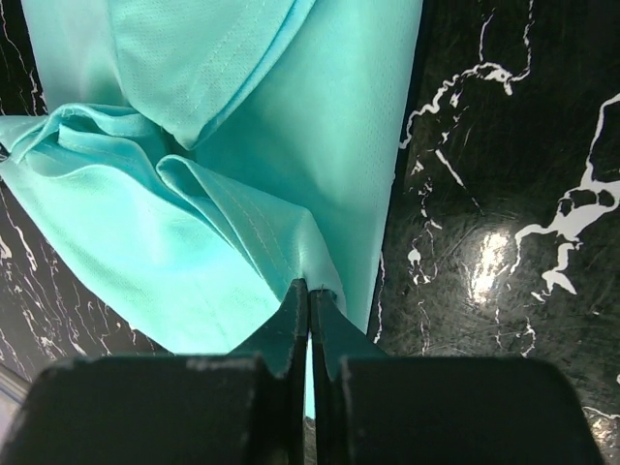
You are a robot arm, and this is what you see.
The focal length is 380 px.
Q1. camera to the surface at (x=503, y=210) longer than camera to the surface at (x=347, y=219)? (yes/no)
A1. No

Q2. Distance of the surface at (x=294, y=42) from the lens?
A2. Approx. 15.1 centimeters

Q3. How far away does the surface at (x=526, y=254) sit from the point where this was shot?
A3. Approx. 15.0 centimeters

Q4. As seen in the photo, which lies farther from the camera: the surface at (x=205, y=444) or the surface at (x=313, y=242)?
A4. The surface at (x=313, y=242)

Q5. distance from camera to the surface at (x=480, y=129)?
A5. Approx. 13.8 centimeters

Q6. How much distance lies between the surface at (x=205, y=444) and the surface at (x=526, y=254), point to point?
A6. Approx. 15.3 centimeters

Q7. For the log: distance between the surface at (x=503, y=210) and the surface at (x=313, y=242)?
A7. Approx. 7.6 centimeters

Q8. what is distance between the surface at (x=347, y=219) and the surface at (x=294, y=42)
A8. Approx. 7.7 centimeters

